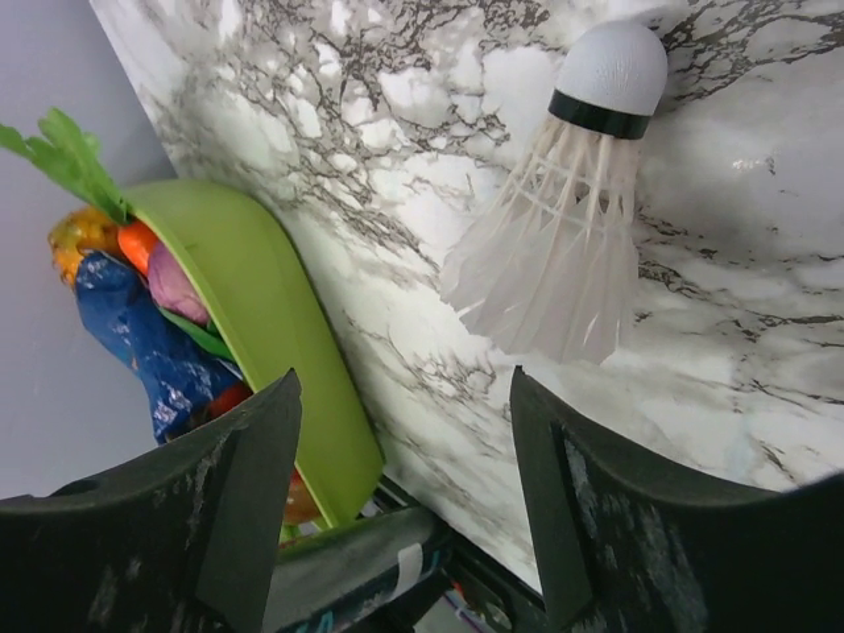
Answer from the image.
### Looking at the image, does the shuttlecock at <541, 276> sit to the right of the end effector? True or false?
true

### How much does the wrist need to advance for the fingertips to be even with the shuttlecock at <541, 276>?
0.7 inches

